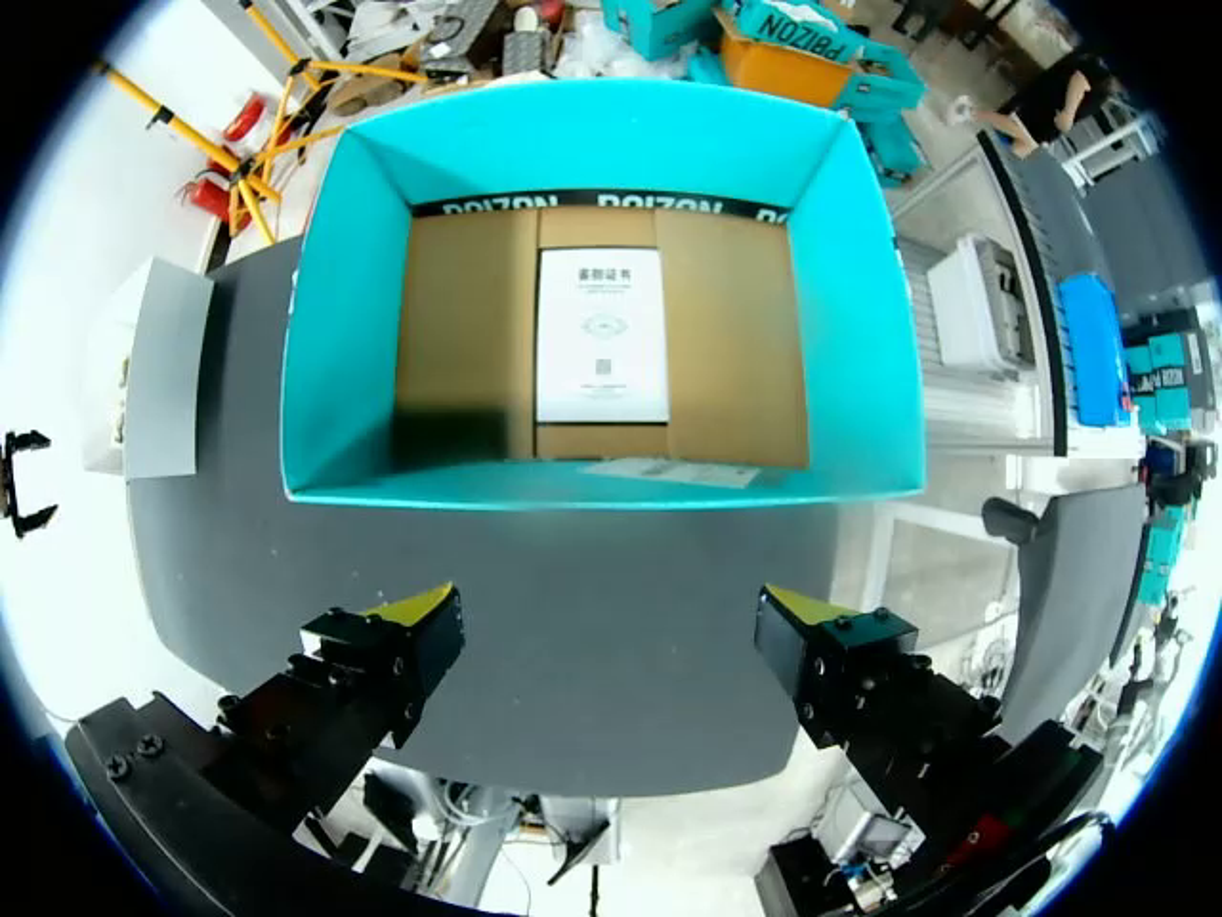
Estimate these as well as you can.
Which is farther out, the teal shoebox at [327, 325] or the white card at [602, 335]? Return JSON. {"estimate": "white card"}
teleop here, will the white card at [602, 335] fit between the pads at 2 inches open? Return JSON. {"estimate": false}
